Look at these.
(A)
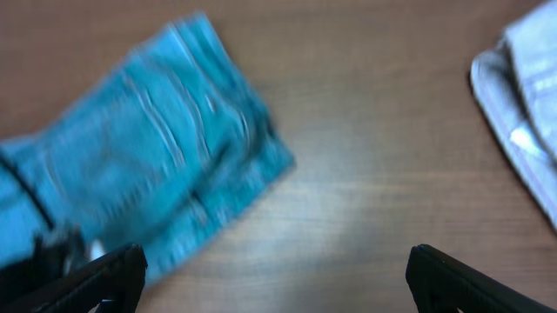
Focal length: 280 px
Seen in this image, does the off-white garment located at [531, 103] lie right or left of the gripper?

right

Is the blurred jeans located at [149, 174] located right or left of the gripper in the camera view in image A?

left

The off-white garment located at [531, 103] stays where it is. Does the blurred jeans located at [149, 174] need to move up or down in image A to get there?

up

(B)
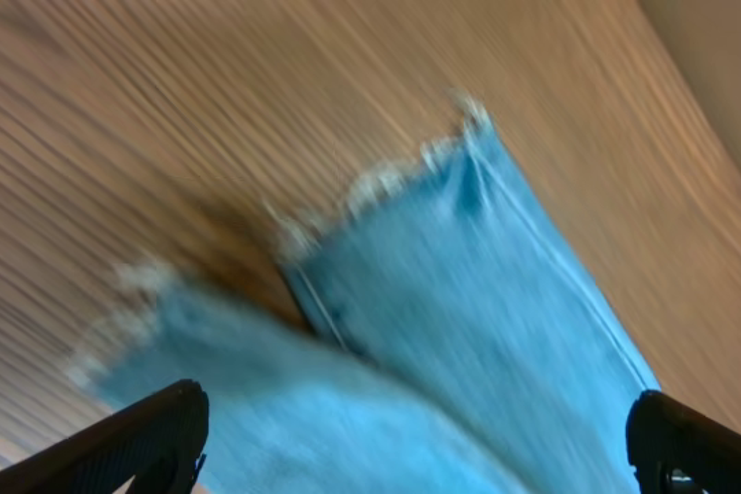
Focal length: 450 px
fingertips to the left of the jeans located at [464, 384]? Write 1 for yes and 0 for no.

1

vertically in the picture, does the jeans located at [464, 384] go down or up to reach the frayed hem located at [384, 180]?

up

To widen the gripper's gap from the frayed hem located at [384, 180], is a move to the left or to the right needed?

right

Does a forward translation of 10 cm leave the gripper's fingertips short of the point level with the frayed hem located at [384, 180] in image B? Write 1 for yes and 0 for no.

1

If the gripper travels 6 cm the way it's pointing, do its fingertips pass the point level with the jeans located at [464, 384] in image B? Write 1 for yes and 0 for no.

0

